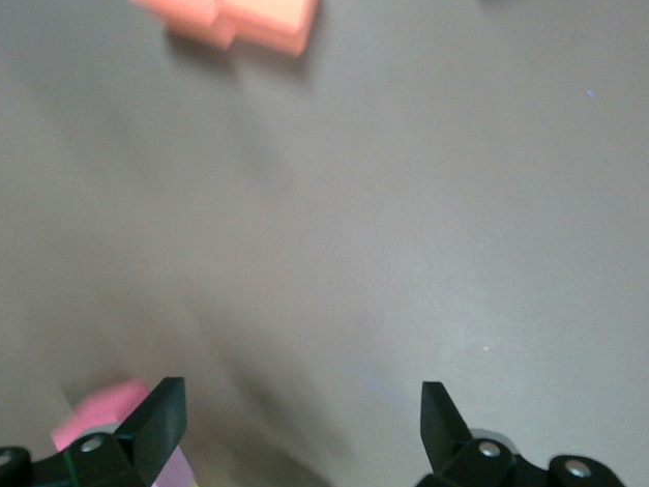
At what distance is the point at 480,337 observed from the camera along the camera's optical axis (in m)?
0.399

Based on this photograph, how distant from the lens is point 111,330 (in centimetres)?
38.9

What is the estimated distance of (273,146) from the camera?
0.362m

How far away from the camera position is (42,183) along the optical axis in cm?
36.3

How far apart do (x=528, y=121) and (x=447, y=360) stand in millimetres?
240

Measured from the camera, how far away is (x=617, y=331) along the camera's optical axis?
40.1 centimetres

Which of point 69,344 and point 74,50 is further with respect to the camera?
point 69,344

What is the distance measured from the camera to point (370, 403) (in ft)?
1.341

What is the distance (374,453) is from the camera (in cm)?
41.9

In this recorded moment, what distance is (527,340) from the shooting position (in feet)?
1.315

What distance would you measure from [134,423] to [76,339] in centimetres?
33.3

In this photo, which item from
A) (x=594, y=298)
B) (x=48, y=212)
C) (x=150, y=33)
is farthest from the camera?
(x=594, y=298)

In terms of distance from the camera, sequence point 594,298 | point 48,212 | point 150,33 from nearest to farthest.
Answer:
point 150,33
point 48,212
point 594,298

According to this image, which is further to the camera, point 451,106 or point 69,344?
point 69,344

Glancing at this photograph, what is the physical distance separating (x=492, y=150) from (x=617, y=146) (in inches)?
4.69

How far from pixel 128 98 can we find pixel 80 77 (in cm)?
4.4

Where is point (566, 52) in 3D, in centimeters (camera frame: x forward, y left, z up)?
(35.3, -21.5, 17.0)

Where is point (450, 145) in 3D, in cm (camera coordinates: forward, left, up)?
(36.5, -11.5, 8.9)

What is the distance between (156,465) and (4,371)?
1.241ft

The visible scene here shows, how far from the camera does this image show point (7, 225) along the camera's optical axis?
14.51 inches

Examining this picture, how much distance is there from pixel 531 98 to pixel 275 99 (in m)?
0.230

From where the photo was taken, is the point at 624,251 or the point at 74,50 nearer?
the point at 74,50

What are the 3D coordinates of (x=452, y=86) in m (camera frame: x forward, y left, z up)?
(0.356, -0.114, 0.139)
